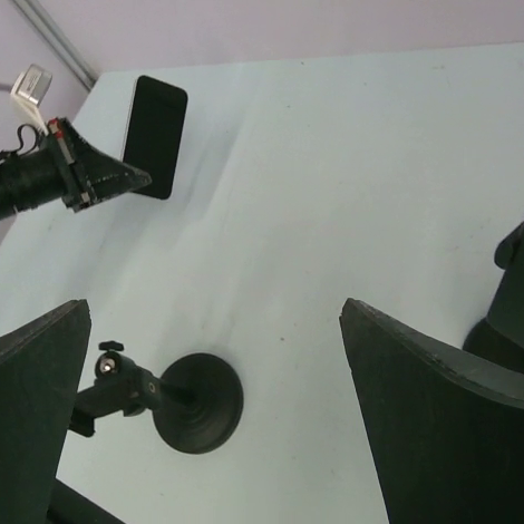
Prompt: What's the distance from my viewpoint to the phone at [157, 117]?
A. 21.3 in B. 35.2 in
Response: A.

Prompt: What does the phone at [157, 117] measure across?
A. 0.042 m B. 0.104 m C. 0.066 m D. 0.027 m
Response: C.

